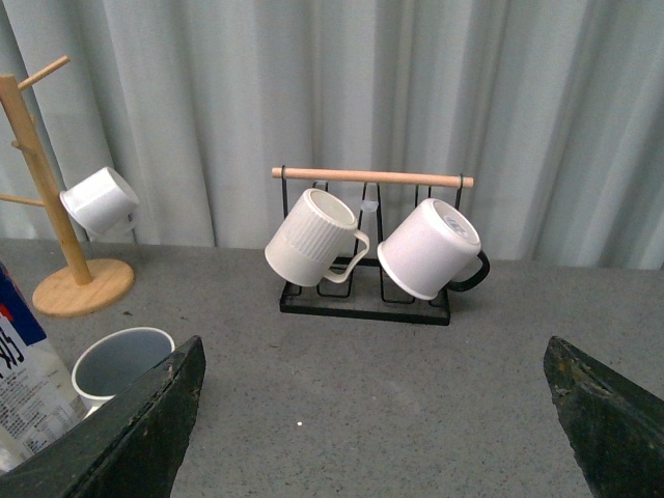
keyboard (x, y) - Not in frame.
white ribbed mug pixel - 313,239
